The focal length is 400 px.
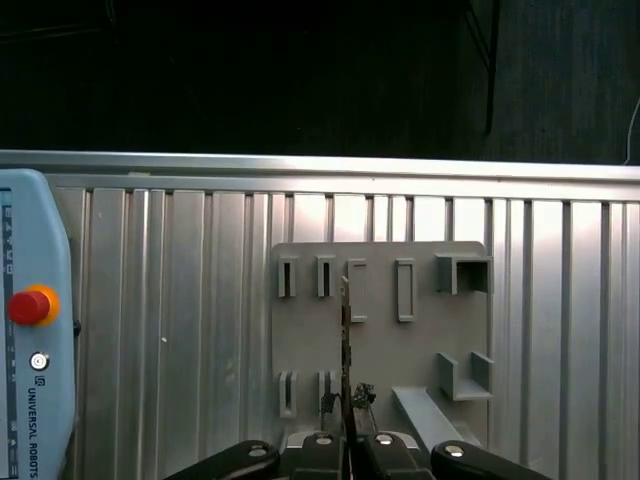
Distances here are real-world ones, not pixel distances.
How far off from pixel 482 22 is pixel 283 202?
3.561ft

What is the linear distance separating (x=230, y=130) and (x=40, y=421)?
3.124ft

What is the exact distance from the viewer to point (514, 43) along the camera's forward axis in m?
1.204

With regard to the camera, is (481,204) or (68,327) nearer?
(68,327)

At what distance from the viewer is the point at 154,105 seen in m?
1.163

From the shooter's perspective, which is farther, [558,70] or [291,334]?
[558,70]

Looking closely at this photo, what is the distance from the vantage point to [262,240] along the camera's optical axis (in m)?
0.387

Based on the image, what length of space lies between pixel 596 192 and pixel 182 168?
0.412 m

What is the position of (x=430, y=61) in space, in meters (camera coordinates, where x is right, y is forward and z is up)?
(0.336, 1.184, 0.553)

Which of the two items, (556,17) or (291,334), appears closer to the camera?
(291,334)

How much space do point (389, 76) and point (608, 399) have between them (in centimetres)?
103.0

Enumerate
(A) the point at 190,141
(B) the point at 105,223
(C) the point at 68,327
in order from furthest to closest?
1. (A) the point at 190,141
2. (B) the point at 105,223
3. (C) the point at 68,327

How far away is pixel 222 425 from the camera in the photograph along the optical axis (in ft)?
1.260

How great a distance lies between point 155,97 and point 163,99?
0.025m

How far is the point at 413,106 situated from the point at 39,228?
106.1cm

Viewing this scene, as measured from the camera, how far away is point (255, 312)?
0.385 metres

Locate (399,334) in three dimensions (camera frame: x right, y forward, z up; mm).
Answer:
(78, 381, -86)

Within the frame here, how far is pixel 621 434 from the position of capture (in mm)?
390

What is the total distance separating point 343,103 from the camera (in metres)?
1.171

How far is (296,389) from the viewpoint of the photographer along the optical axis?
36.2 centimetres

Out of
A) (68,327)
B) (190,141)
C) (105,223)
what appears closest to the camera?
(68,327)

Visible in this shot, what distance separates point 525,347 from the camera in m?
0.389

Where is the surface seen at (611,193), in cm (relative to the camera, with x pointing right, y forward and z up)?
(29.3, 39.2, 5.2)
